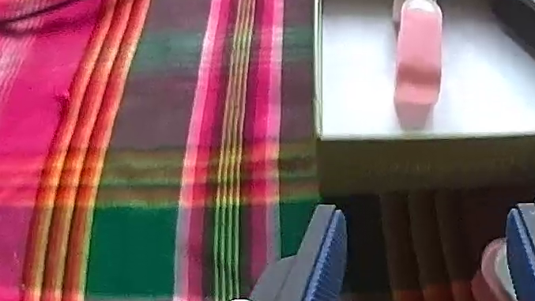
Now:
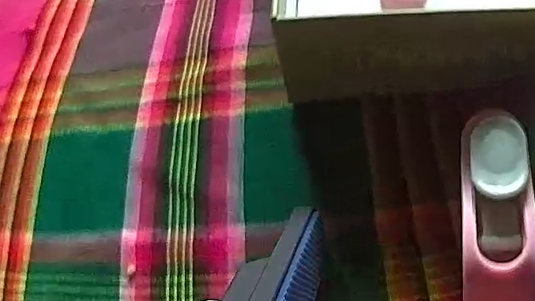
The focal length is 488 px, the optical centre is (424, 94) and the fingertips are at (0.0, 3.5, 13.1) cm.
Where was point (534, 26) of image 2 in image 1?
[526, 145]
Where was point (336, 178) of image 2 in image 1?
[359, 259]
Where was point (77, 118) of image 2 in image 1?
[122, 192]
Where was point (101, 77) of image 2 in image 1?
[142, 155]
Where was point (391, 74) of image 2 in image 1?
[406, 178]
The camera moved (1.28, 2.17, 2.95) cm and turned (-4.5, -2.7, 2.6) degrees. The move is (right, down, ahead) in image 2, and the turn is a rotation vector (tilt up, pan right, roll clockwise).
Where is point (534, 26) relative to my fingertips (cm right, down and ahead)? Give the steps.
Match in image 1: (526, 145)
Lens distortion: small
Without the rotation = (526, 145) rotated by (4.5, 2.7, -2.6) degrees = (551, 102)
Parallax in y = 102 - 26 = 76 px
Pixels from centre = 102 - 94 = 8 px
Depth = (focal length * move down - pixels from centre * move ahead) / parallax = (488 * 2.17 - 8 * 2.95) / 76 = (1058.96 - 23.6) / 76 = 1035.36 / 76 = 13.6 cm
Right of the camera = (x - centre x) * depth / focal length = (534 - 424) * 13.6 / 488 = 3.1 cm
Down from the camera = (y - centre y) * depth / focal length = (26 - 94) * 13.6 / 488 = -1.9 cm
Offset = (right, down, depth) - fingertips = (3.1, -1.9, 13.6) - (0.0, 3.5, 13.1) = (3.1, -5.4, 0.5) cm
Between the fingers? no
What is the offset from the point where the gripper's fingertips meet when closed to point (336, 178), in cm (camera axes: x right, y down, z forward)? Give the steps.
Match in image 1: (359, 259)
Lens distortion: small
Without the rotation = (359, 259) rotated by (4.5, 2.7, -2.6) degrees = (390, 219)
Parallax in x = 390 - 336 = 54 px
Pixels from centre = 390 - 424 = -34 px
Depth = (focal length * move right - pixels from centre * move ahead) / parallax = (488 * 1.28 - (-34) * 2.95) / 54 = (624.64 - (-100.3)) / 54 = 724.94 / 54 = 13.4 cm
Right of the camera = (x - centre x) * depth / focal length = (336 - 424) * 13.4 / 488 = -2.4 cm
Down from the camera = (y - centre y) * depth / focal length = (178 - 94) * 13.4 / 488 = 2.3 cm
Offset = (right, down, depth) - fingertips = (-2.4, 2.3, 13.4) - (0.0, 3.5, 13.1) = (-2.4, -1.2, 0.3) cm
Between the fingers? maybe
